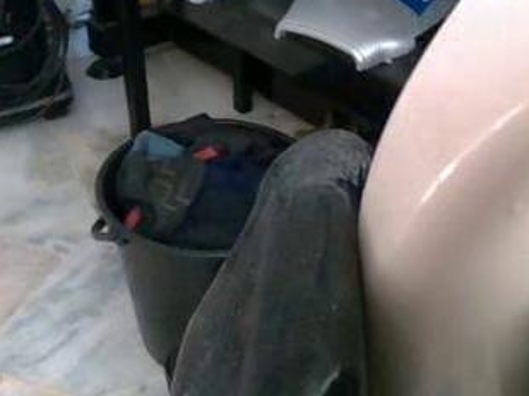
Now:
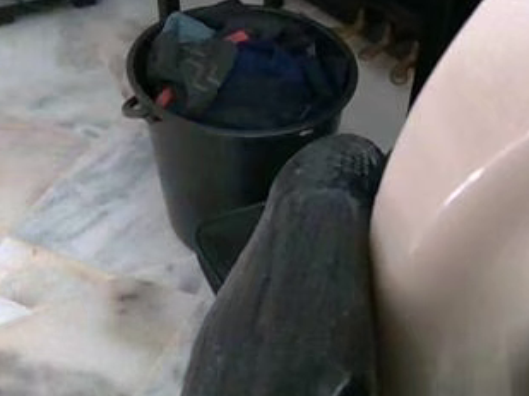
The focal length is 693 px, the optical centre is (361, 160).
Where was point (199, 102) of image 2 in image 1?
[168, 222]
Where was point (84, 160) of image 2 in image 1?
[54, 277]
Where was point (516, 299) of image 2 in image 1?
on the gripper
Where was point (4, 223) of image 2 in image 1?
out of view
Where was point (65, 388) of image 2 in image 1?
out of view
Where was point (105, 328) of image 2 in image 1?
out of view
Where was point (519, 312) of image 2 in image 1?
on the gripper
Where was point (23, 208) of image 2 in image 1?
out of view
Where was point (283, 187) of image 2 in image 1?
on the gripper
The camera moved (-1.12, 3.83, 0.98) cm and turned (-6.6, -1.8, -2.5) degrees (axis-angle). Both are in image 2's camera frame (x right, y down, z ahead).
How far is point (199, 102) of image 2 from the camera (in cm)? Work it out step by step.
Same point in image 1: (168, 222)
Lens distortion: small
Without the rotation = (168, 222) rotated by (6.6, 1.8, 2.5) degrees = (191, 134)
Disparity in y = 134 - 102 = 32 px
Pixels from centre = 134 - 160 = -26 px
Depth = (focal length × move down - pixels from centre × move ahead) / disparity = (693 × 3.83 - (-26) × 0.98) / 32 = (2654.19 - (-25.48)) / 32 = 2679.67 / 32 = 83.7 cm
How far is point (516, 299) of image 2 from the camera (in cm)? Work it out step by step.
Same point in image 1: it moves with the camera, so can't triangulate
Depth ≈ 6.1 cm
